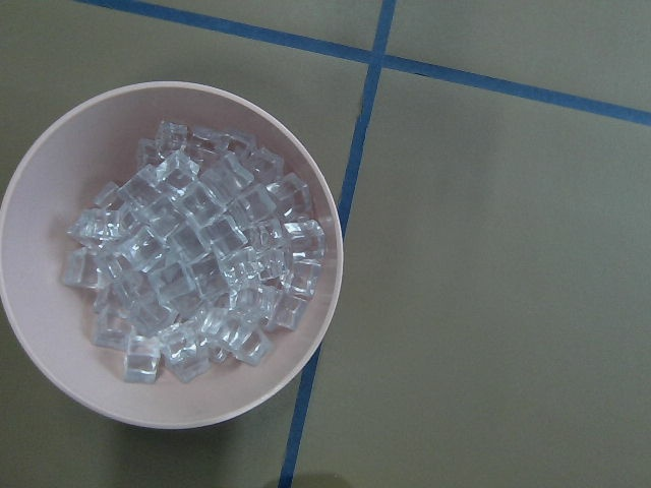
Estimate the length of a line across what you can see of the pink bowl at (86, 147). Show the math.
Actual span ≈ 19.9 cm
Edge pixels: (171, 82), (171, 428)
Apparent span = 428 - 82 = 346 px
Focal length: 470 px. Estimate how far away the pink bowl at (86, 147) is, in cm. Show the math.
Distance = focal length * actual span / apparent span = 470 * 19.9 / 346 = 27.0 cm
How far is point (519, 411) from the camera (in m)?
0.37
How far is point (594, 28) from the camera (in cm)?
36.3
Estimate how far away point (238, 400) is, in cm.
28.7
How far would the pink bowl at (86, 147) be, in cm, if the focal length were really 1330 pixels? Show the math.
Distance = focal length * actual span / apparent span = 1330 * 19.9 / 346 = 76.5 cm
